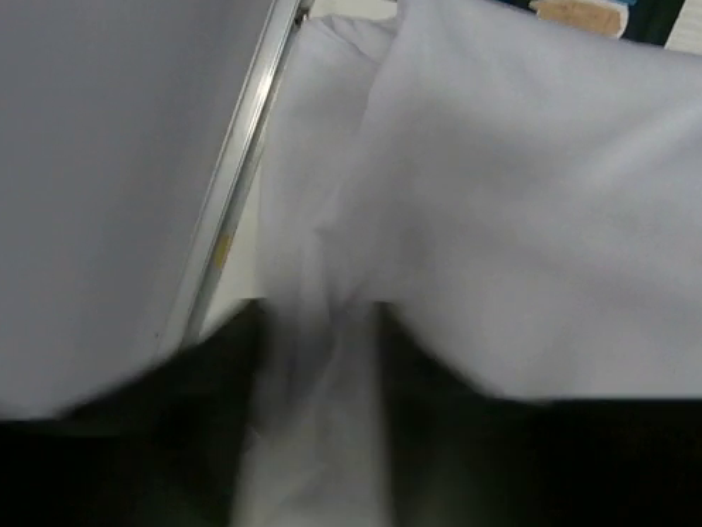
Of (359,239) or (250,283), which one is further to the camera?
(250,283)

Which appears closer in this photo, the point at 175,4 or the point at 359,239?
the point at 359,239

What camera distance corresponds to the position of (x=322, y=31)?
175 mm

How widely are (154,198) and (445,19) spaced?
137 mm

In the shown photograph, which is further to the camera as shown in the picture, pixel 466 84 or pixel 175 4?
pixel 175 4

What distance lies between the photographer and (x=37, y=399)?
0.218 m

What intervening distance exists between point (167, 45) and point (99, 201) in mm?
64

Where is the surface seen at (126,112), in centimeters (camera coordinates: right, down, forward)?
(-8.3, -5.6, 20.0)

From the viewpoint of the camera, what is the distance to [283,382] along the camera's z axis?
6.23 inches

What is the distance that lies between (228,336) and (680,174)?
124mm

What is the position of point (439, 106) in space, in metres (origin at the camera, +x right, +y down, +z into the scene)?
(0.026, -0.045, 0.160)

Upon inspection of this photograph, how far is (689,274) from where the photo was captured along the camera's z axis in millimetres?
148

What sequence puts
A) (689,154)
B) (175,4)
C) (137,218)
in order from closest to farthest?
(689,154), (175,4), (137,218)

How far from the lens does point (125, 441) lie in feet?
0.207

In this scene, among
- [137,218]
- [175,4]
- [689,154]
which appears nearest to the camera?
[689,154]

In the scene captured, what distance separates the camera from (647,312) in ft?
0.496

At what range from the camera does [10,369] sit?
0.658 ft

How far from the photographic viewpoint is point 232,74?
0.707 feet

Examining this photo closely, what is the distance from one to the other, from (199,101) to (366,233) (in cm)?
10.0

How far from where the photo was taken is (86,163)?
0.193 metres

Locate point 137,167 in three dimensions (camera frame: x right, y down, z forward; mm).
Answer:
(-85, -38, 217)

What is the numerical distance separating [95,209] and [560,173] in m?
0.163

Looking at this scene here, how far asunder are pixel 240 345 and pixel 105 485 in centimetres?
7.1
